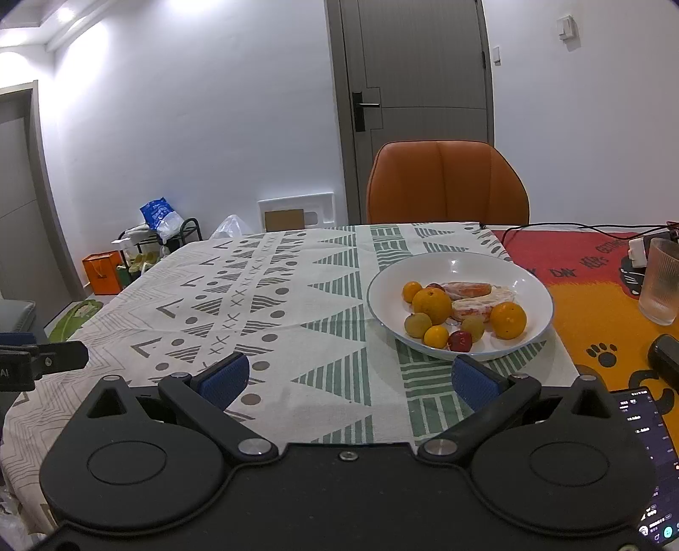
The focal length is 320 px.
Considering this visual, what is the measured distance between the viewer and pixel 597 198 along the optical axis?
769 millimetres

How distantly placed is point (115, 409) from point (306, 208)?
180.6cm

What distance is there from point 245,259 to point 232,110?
1.481 metres

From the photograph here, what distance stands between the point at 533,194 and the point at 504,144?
0.393m

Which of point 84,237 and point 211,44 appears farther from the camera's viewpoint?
point 84,237

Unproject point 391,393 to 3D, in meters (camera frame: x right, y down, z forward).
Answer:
(0.037, 0.099, 0.261)

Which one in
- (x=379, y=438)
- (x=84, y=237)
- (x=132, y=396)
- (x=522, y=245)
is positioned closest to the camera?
(x=132, y=396)

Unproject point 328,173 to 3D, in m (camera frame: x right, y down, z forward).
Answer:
(-0.114, -0.601, 1.735)

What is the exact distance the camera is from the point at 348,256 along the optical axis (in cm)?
51.1

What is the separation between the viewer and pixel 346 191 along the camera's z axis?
177.6 centimetres

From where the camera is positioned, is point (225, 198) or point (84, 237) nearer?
point (225, 198)

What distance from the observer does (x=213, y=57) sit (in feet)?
4.634

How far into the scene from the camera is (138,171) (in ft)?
5.739

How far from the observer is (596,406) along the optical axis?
2.49 inches

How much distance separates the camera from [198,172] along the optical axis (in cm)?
175.4

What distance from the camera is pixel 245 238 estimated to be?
652 mm

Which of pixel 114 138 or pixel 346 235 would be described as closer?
pixel 346 235

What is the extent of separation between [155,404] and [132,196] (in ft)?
7.840

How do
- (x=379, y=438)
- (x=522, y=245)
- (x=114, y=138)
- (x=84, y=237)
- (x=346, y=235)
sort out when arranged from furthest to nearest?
(x=84, y=237)
(x=114, y=138)
(x=346, y=235)
(x=522, y=245)
(x=379, y=438)

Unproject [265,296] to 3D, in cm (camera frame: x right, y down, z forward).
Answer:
(-11.1, 2.3, 41.7)

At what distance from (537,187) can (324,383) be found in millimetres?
1349

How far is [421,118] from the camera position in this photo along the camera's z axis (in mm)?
1555

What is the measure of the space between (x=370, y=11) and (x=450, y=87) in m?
0.634
